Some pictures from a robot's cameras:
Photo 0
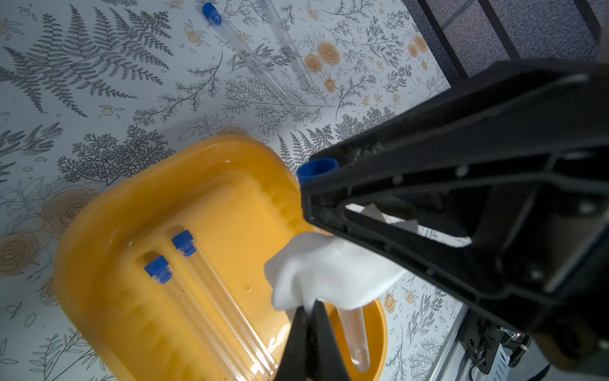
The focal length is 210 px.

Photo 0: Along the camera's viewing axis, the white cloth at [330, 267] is 9.2 cm out.
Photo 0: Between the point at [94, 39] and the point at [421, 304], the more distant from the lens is the point at [421, 304].
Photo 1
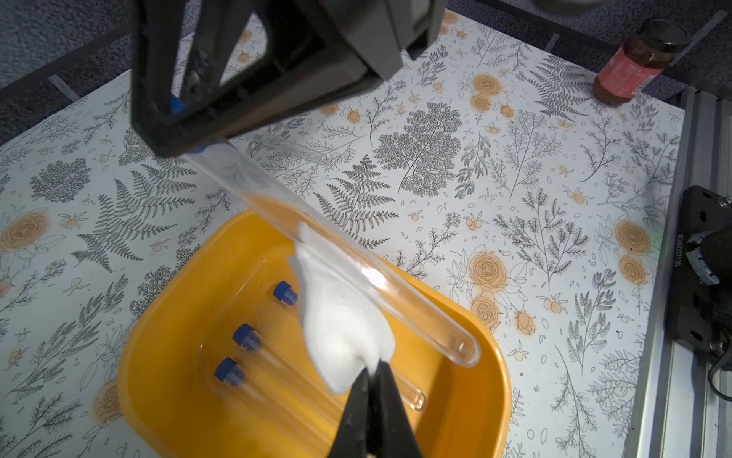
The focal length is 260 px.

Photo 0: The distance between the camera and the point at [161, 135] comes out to 21.7 cm.
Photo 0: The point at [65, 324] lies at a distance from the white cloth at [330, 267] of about 21.6 cm.
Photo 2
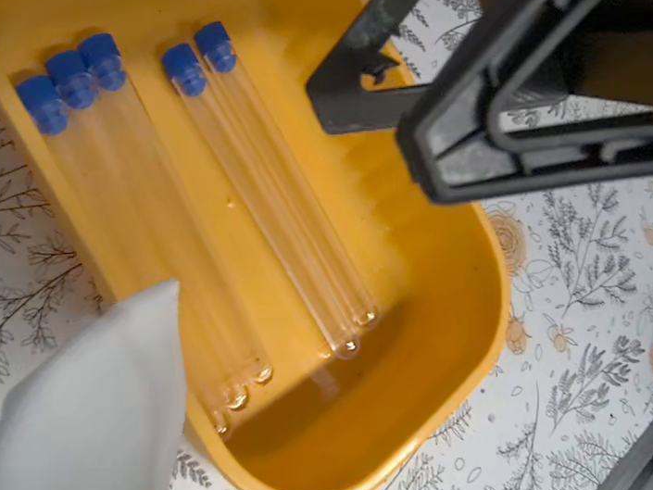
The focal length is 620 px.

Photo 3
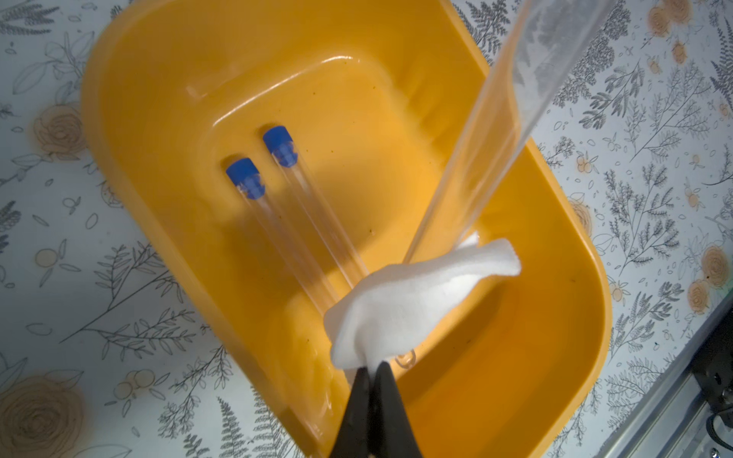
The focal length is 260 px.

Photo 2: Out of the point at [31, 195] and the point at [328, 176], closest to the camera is the point at [31, 195].
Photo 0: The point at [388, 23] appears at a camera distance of 43.1 cm.
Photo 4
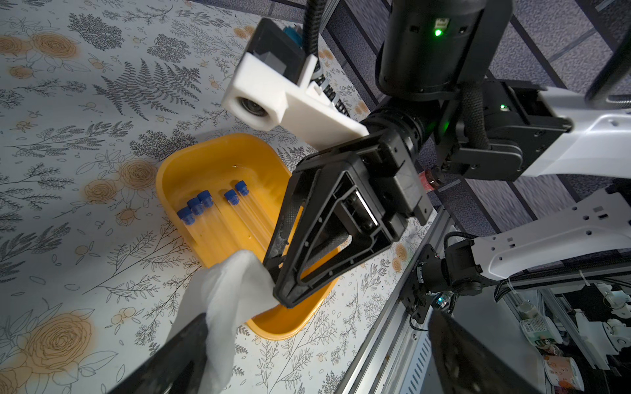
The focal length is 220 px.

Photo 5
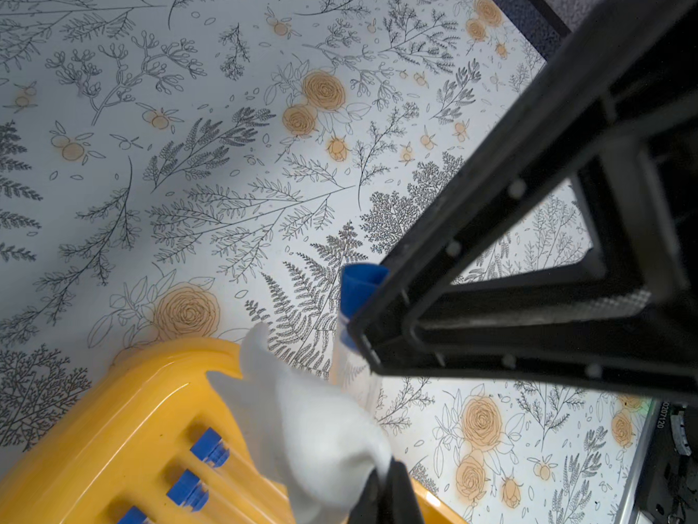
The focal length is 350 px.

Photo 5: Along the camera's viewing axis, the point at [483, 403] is 27.9 cm out.
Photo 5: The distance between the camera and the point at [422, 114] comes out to 35.2 cm.
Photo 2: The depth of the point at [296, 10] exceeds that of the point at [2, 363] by 7.5 cm.
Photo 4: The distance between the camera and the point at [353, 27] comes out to 73.3 cm.
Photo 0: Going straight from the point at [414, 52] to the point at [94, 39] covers 51.1 cm.
